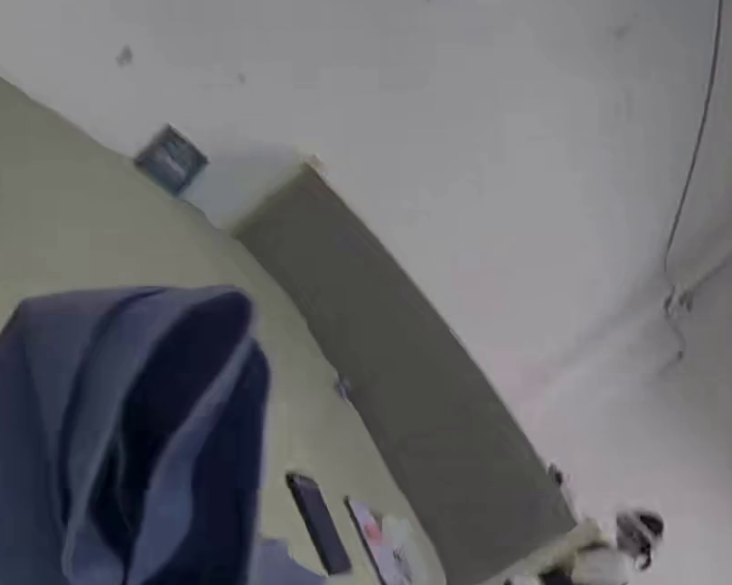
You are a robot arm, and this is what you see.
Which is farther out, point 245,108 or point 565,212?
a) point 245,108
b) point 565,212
b
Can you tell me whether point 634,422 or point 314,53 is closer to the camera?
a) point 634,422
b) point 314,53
b
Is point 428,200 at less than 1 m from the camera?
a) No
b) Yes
a
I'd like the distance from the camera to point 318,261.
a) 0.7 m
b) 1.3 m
b
